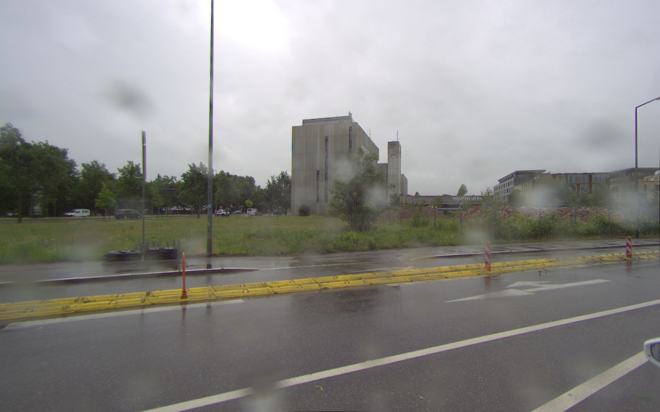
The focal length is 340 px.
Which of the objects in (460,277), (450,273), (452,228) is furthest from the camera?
(452,228)

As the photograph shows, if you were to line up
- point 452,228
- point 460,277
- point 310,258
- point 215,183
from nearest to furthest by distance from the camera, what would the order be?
point 460,277, point 310,258, point 452,228, point 215,183

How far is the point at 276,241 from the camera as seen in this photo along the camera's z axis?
13.6m

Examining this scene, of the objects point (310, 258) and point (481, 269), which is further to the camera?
point (310, 258)

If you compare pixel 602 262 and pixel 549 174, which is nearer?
pixel 602 262

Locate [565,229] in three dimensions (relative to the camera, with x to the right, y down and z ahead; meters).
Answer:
(13.91, 1.18, 20.16)

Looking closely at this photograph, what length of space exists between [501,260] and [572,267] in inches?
177

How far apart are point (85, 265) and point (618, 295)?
1702cm

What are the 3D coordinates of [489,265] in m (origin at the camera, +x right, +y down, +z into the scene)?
(4.02, 1.41, 8.68)

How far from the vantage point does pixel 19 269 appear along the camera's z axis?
8.93 meters

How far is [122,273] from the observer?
768cm

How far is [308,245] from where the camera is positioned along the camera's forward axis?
12.5 metres

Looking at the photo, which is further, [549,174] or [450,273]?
[549,174]

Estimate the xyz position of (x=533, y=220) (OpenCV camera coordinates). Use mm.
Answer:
(11226, 655, 18876)

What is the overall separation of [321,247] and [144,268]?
5.70 metres

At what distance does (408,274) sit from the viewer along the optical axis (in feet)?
25.1

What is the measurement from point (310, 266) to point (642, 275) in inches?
450

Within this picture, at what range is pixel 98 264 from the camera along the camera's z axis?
943 centimetres

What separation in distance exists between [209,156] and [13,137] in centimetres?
4051

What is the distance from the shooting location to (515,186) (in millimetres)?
75059

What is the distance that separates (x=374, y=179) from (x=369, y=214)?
2134 millimetres

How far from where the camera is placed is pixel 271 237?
50.6 ft

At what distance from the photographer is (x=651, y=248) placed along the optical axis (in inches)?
550
